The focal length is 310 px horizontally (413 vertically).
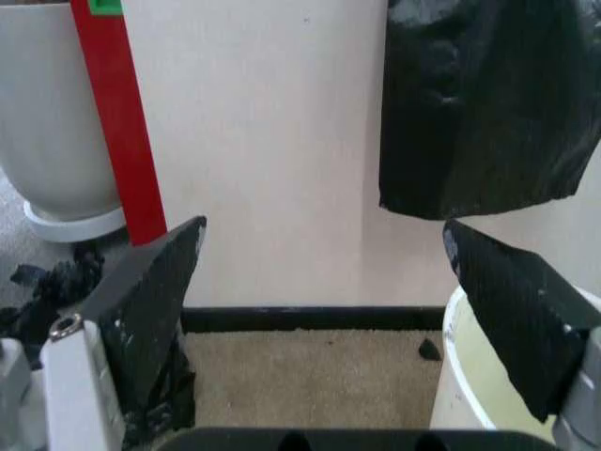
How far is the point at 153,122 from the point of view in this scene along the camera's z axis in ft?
1.719

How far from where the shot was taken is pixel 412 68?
14.91 inches

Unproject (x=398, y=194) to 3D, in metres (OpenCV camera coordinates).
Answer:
(0.148, -0.036, 0.448)

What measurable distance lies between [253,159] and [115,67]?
334 mm

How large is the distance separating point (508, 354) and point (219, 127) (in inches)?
19.95

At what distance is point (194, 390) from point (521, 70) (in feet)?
2.226

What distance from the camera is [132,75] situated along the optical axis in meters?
0.620

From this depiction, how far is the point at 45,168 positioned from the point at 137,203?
0.796ft

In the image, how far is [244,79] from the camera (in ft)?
1.624

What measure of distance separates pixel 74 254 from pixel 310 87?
77.8 centimetres

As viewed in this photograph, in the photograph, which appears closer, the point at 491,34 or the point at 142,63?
the point at 491,34

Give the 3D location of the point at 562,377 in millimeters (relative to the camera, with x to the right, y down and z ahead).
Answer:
(65, 27, 74)

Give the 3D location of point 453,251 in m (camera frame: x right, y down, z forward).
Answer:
(0.060, 0.007, 0.117)

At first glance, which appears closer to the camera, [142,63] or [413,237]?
[142,63]

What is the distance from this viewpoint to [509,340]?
90 mm

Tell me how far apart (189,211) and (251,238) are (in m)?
0.127

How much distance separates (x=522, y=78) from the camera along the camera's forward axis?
1.217ft

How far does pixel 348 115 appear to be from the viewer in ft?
1.706

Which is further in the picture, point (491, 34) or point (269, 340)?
point (269, 340)

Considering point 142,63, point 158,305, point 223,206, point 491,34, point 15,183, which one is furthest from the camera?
point 15,183

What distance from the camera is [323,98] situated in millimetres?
508

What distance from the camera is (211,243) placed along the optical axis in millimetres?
627

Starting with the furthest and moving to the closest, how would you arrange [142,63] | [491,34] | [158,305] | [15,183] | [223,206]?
[15,183] > [223,206] > [142,63] > [491,34] > [158,305]
